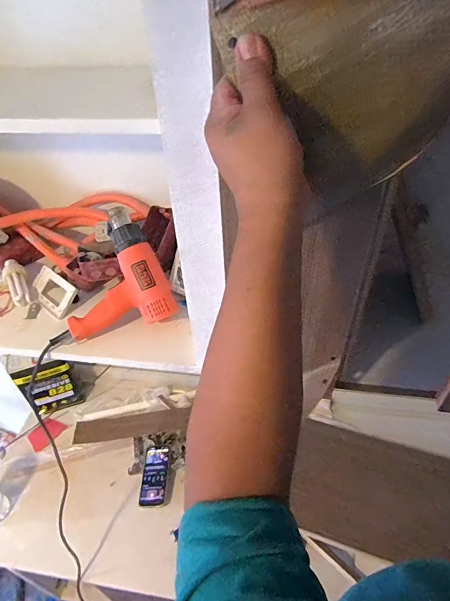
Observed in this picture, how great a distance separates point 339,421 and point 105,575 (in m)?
0.772

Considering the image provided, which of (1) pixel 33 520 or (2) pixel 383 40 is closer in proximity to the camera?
(2) pixel 383 40

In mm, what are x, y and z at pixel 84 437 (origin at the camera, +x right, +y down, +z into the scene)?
(-439, 426, 1173)

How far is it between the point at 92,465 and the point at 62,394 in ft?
0.852

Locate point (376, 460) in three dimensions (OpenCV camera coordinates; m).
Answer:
(0.414, 0.437, 1.025)

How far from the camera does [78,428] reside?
1.181 metres

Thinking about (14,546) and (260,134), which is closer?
(260,134)

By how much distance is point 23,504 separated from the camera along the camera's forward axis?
1.051 metres

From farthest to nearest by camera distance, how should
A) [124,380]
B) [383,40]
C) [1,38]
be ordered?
[124,380], [1,38], [383,40]

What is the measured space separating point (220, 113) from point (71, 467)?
3.586 feet

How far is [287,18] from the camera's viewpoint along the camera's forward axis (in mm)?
263

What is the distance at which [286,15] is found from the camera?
263 millimetres

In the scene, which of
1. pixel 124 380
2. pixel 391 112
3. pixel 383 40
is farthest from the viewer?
pixel 124 380

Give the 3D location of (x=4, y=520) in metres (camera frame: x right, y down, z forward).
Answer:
(-0.598, 0.598, 1.020)

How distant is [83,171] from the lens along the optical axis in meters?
0.845

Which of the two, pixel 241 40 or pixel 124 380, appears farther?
pixel 124 380

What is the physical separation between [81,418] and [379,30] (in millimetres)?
1241

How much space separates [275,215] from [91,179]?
0.714 metres

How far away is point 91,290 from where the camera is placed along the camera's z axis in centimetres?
76.4

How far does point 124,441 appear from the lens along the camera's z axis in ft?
3.766

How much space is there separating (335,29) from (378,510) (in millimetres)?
1028

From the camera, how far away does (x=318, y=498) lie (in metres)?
0.951

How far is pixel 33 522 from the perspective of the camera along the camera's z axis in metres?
1.045
